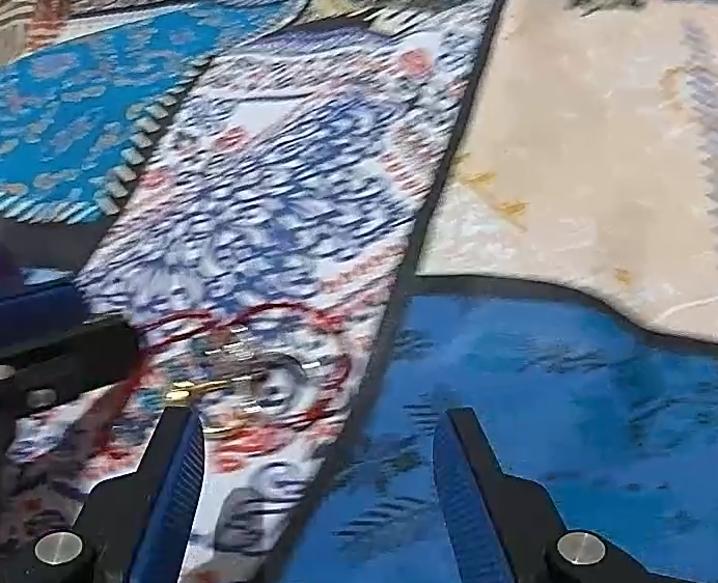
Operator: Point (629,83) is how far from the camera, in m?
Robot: 0.255
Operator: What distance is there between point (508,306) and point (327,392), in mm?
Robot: 52
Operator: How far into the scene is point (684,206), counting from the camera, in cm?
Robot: 20.2
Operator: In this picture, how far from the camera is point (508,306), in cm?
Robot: 16.4
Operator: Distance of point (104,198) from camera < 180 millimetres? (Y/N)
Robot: N
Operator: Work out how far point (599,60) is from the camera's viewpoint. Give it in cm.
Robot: 26.3
